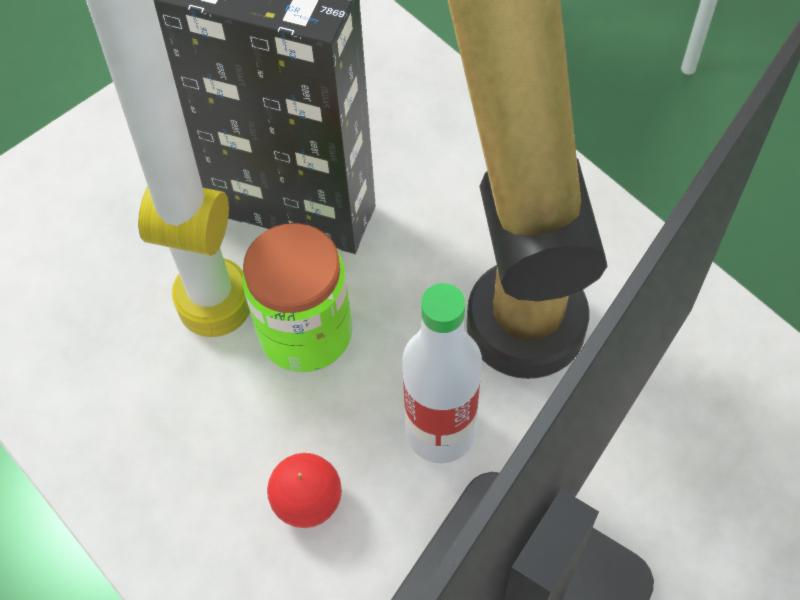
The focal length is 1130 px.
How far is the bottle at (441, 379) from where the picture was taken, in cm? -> Looks like 82.1 cm.
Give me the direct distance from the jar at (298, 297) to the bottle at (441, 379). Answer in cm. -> I get 14.6 cm.
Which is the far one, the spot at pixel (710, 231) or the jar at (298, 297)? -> The jar at (298, 297) is deeper.
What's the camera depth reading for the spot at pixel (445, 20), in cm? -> I'd say 230.9 cm.
